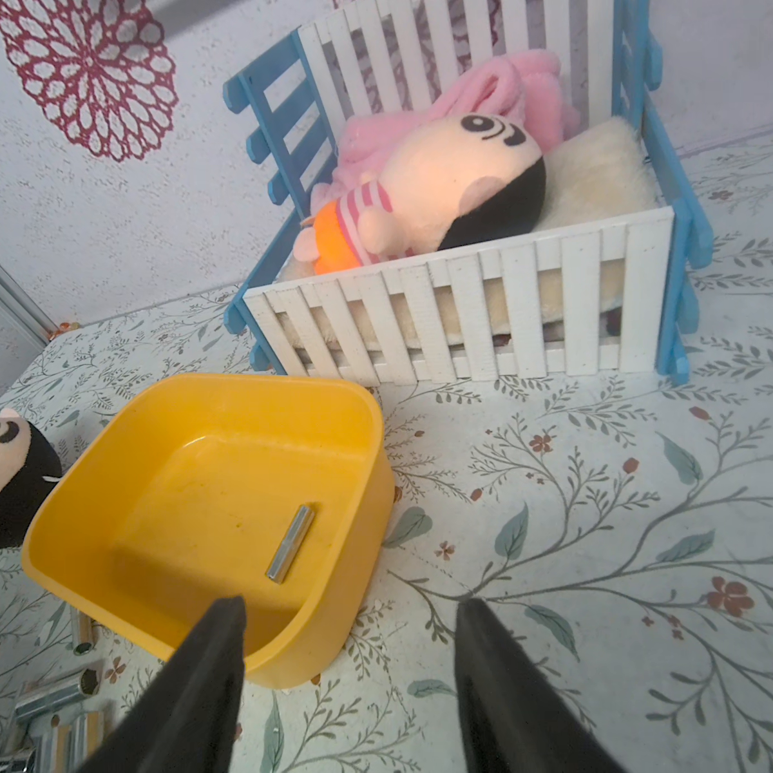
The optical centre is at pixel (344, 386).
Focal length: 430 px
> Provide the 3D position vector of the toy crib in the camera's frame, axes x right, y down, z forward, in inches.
(6.3, -2.6, 8.7)
